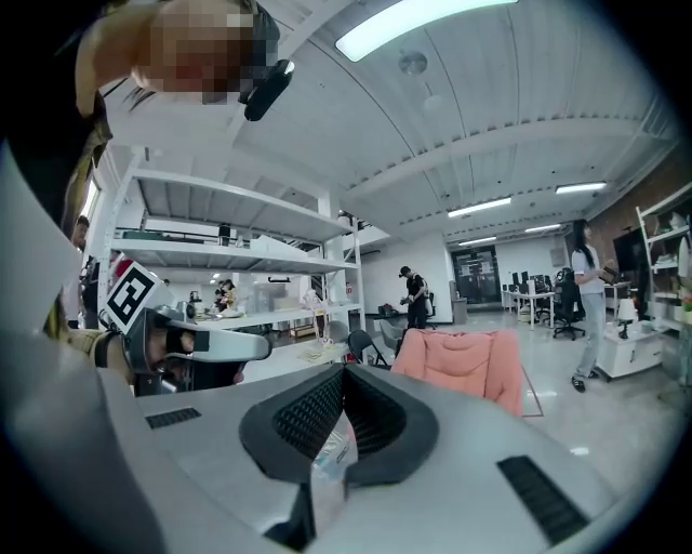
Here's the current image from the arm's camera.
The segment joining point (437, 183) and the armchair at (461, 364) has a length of 9.5 ft.
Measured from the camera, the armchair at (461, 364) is 2.3 ft away.
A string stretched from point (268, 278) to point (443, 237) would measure 17.4 ft.
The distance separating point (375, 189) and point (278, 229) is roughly 5.4 ft.
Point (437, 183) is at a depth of 7.8 ft.
